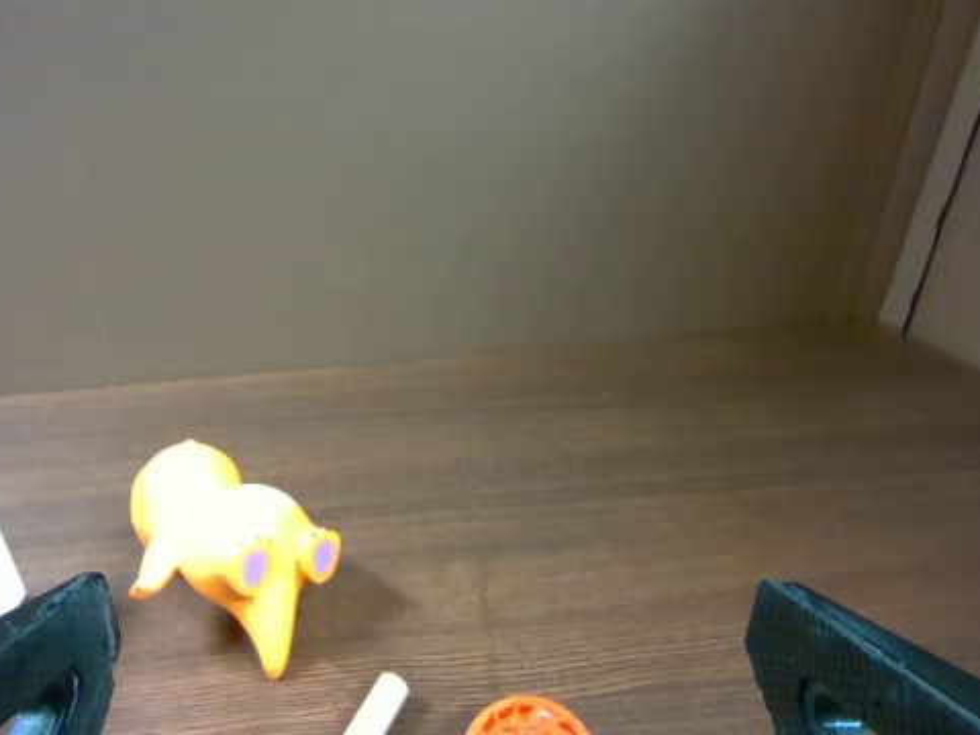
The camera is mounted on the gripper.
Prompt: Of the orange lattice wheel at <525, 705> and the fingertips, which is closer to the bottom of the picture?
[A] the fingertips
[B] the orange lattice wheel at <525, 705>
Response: [B]

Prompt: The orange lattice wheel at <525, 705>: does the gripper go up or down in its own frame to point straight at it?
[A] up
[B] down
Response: [B]

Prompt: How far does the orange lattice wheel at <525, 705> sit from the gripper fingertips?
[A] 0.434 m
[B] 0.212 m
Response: [B]

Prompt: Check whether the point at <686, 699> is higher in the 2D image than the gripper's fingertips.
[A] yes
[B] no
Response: [B]

